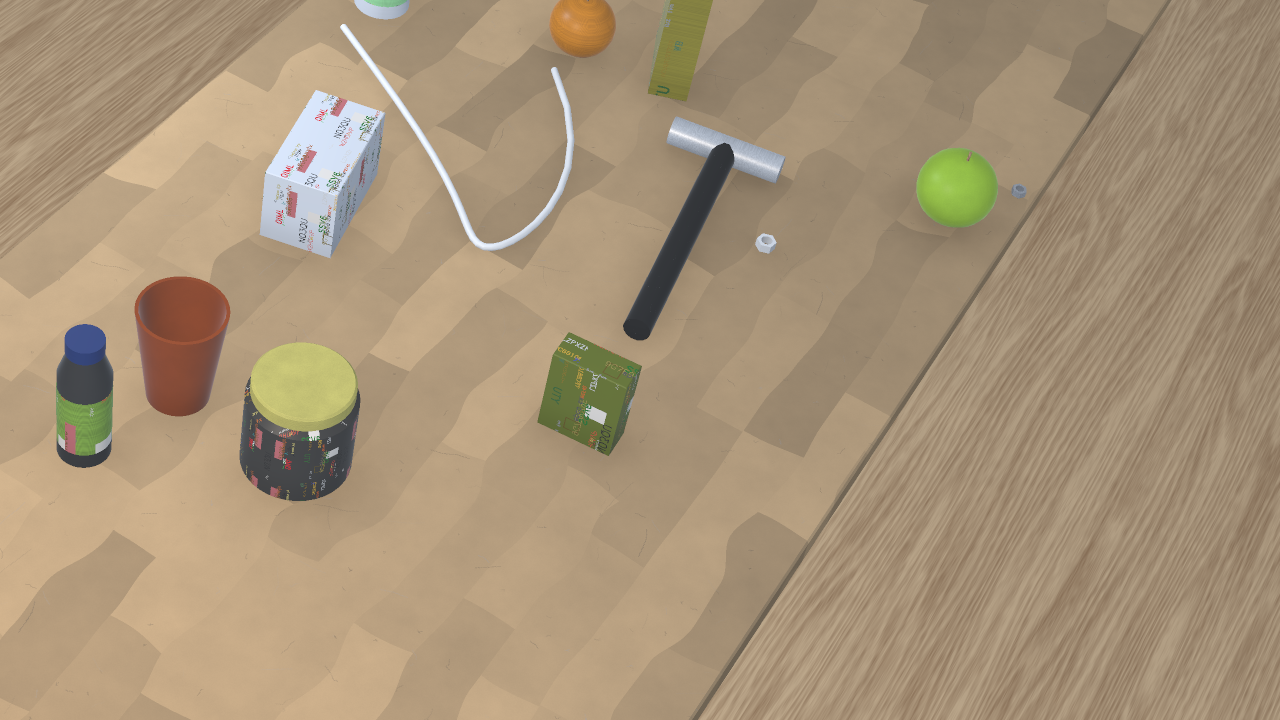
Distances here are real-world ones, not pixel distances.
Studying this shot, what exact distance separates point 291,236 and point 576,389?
30.8 cm

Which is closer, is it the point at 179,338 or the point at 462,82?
the point at 179,338

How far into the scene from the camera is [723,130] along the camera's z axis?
2184mm

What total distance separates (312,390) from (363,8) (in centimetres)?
59.0

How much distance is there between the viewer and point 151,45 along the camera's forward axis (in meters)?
3.029

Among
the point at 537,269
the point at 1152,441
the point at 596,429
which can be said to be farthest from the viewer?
the point at 1152,441

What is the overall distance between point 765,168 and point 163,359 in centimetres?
63.5

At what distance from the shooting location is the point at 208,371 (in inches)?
70.52

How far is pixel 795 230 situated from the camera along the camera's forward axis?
210.6cm

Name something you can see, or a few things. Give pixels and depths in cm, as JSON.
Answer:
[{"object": "box", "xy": [321, 173], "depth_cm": 193.1}, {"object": "jar", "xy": [299, 422], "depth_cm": 171.5}]

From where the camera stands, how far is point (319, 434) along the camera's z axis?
1.729 meters

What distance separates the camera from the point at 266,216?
1956mm

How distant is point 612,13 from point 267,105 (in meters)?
0.348

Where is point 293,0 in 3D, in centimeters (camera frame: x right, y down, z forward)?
(-47.9, -49.7, 314.6)

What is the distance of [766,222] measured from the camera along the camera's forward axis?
210.6cm

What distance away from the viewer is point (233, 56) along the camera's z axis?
3.044 meters

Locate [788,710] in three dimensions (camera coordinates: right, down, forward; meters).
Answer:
(0.162, 0.384, 2.488)

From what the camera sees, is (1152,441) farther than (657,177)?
Yes
